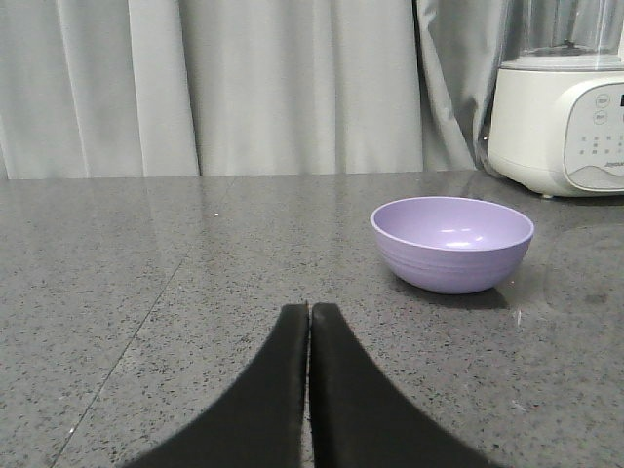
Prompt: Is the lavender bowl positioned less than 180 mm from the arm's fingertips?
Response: nope

